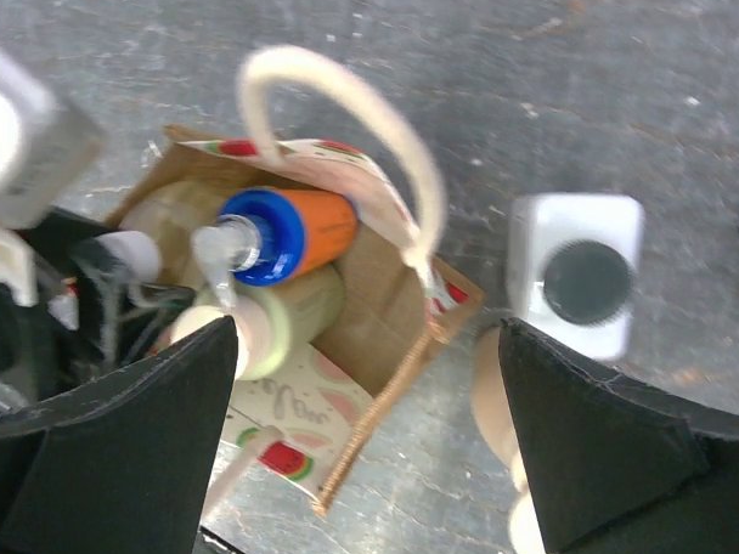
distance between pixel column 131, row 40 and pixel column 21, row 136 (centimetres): 34.9
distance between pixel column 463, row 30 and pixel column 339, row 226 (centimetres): 17.6
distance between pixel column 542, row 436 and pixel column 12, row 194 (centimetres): 16.5
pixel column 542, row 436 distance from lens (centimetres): 11.2
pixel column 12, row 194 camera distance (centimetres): 14.3
